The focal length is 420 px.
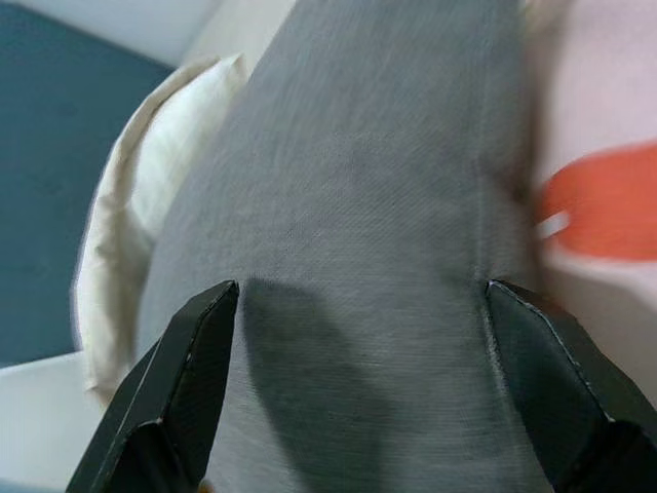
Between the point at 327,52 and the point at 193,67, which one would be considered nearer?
the point at 327,52

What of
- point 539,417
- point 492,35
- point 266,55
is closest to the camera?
point 539,417

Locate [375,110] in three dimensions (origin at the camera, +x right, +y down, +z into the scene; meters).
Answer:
(0.013, -0.040, 0.127)

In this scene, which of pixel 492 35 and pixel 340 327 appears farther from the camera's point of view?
pixel 492 35

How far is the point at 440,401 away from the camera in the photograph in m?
0.10

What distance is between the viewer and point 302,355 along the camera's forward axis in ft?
0.36

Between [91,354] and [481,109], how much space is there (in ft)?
1.31

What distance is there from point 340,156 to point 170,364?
7.4 cm

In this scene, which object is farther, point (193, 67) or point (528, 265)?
point (193, 67)

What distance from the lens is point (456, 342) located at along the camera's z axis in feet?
0.32

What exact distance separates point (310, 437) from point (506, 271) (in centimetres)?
6.5

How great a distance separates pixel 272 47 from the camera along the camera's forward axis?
180mm

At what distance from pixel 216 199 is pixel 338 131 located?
5.6 centimetres

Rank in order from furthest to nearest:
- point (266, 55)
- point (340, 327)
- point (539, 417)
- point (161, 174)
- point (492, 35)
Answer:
point (161, 174)
point (266, 55)
point (492, 35)
point (340, 327)
point (539, 417)

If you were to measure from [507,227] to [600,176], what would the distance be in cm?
3.8

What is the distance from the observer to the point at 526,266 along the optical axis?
0.11m

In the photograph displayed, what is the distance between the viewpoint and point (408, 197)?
111 mm

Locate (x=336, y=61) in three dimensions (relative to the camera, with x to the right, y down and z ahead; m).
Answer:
(0.002, -0.062, 0.144)

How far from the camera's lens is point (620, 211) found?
11.8 centimetres

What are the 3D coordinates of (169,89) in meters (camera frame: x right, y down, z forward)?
(-0.172, -0.161, 0.445)

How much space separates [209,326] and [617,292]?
110 mm

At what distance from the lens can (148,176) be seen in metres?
0.42

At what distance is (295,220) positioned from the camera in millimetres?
122
